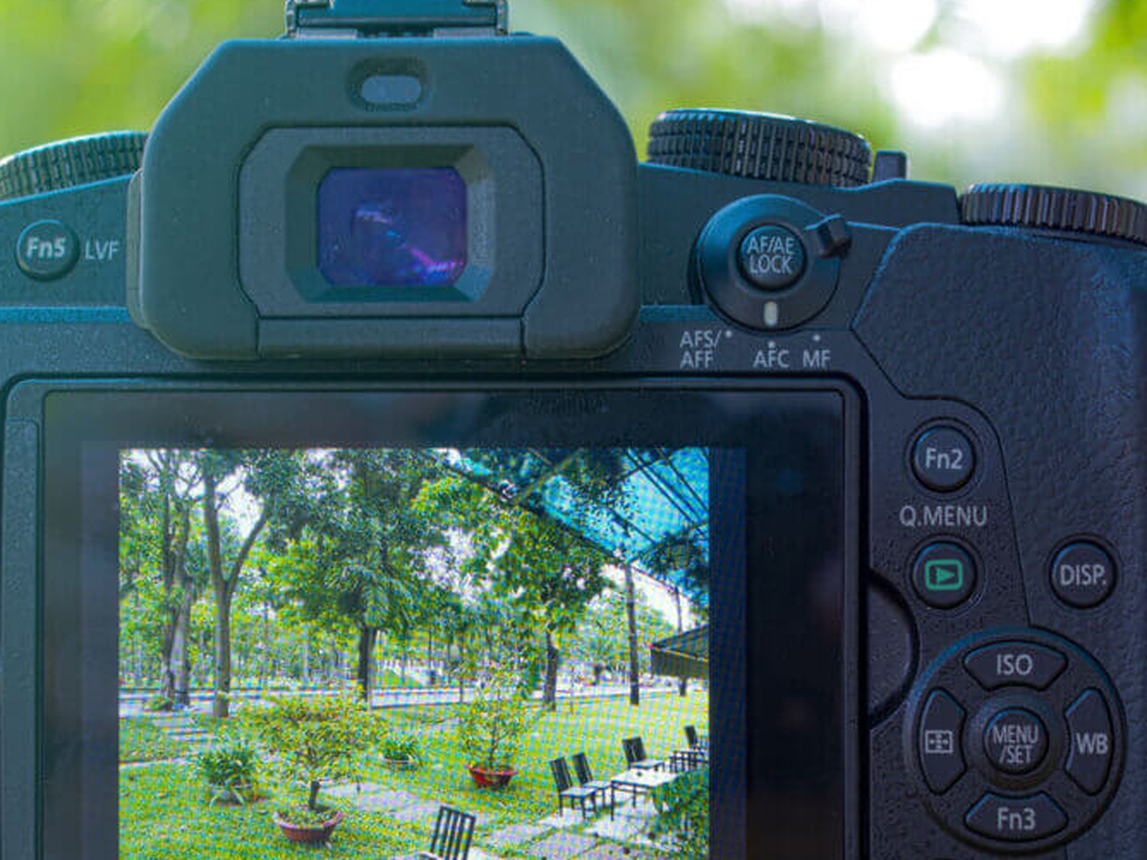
> What's the camera depth reading for the black camera body at [503, 347]? Answer in inches. Leave out the unit.
9.6
> Please estimate how far the mode dial at [759, 146] lies from the black camera body at [503, 347]. Answer in inches. Leave out the unit.
1.4
> How far apart are the rear control dial at [1015, 740] and pixel [400, 122] in real space, point to point? Answer in inches. Leave out the unit.
3.4
